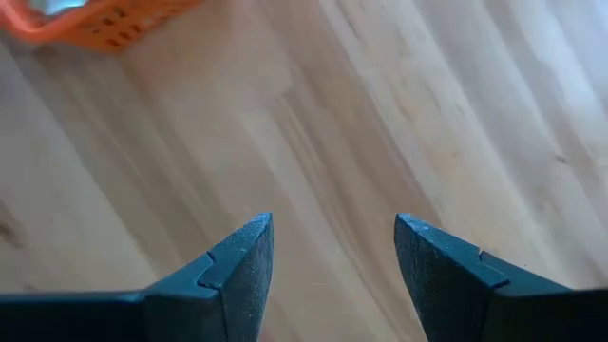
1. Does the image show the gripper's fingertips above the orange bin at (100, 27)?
No.
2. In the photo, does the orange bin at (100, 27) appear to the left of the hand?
Yes.
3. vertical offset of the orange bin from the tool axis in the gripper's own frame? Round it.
Up by 7 cm.
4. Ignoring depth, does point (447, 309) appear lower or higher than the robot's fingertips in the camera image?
Lower.
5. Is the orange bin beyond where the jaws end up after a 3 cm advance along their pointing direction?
Yes.
